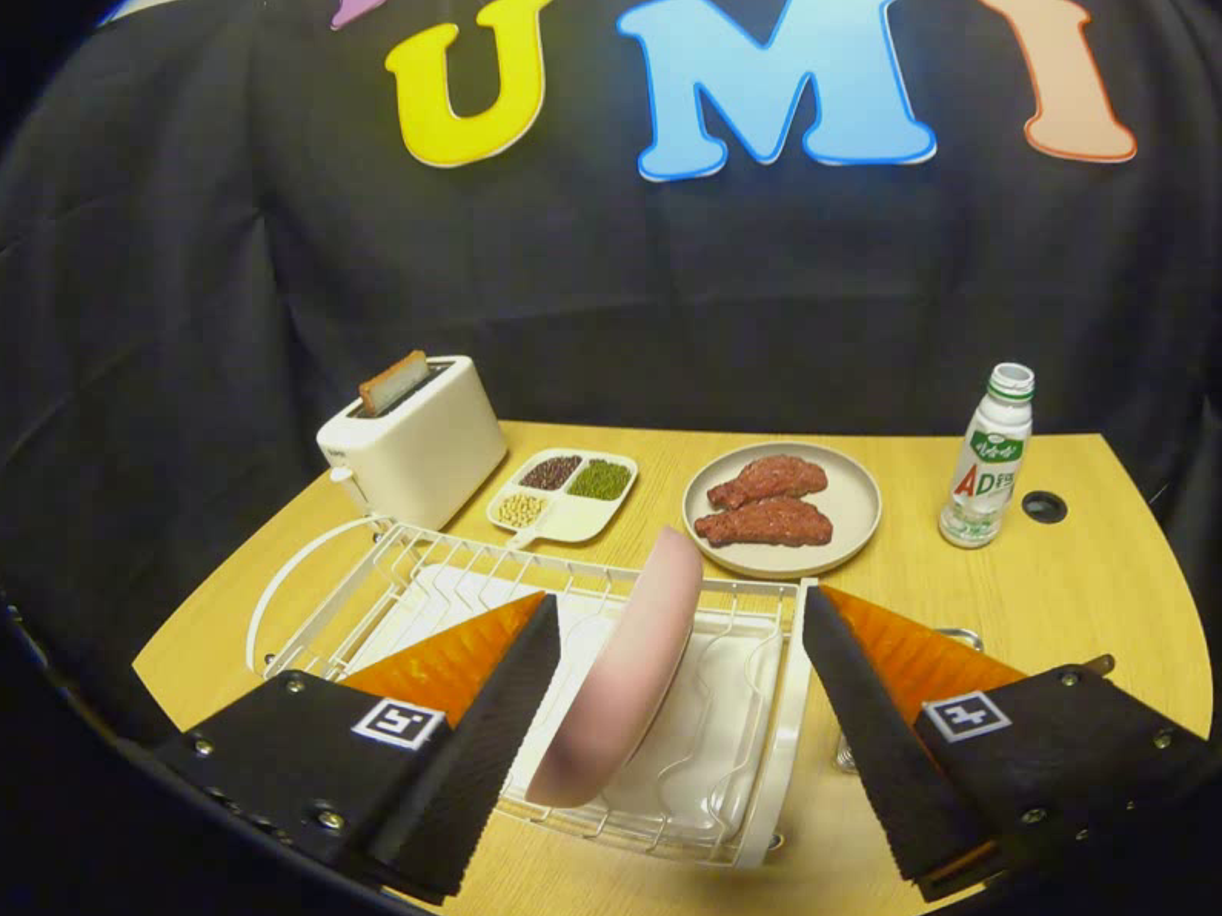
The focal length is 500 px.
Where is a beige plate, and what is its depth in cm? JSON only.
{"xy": [850, 500], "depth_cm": 50.1}
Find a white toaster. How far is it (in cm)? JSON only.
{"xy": [414, 458], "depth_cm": 49.1}
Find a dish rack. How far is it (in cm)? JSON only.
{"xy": [727, 712], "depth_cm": 29.2}
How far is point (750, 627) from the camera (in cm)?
35.8
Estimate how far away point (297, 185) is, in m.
0.669
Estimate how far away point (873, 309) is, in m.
0.587
